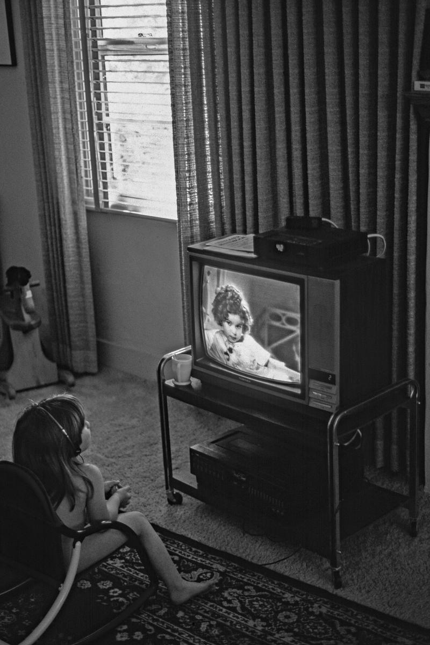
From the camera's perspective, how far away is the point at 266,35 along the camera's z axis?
305 centimetres

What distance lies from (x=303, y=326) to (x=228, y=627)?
912 millimetres

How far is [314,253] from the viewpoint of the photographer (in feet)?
8.11

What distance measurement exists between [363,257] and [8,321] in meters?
2.09

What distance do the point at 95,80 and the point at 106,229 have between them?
0.73m

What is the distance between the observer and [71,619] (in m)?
2.44

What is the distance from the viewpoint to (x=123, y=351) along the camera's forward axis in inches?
170

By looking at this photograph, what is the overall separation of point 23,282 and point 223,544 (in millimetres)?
1875

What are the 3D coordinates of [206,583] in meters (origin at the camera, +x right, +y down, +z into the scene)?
(-0.03, 0.81, 2.53)

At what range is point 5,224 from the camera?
4746 mm

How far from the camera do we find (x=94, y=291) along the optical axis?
14.4ft

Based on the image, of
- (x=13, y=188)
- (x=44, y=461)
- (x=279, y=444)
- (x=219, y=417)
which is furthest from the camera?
(x=13, y=188)

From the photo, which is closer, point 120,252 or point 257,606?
point 257,606

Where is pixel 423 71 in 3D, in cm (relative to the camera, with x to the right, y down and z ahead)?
(65, -78, 254)

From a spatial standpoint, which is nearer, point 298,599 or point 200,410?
point 298,599

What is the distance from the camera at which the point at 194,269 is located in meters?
2.84

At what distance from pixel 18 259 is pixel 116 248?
88 centimetres

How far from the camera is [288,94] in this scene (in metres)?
3.07

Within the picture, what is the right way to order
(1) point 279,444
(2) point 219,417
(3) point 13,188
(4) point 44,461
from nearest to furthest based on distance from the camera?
(4) point 44,461 < (1) point 279,444 < (2) point 219,417 < (3) point 13,188

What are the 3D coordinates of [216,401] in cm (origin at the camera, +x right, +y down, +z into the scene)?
(1, 27, 277)

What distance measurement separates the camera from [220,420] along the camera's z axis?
369 centimetres

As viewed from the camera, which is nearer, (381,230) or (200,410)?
(381,230)

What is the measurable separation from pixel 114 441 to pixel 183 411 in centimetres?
39
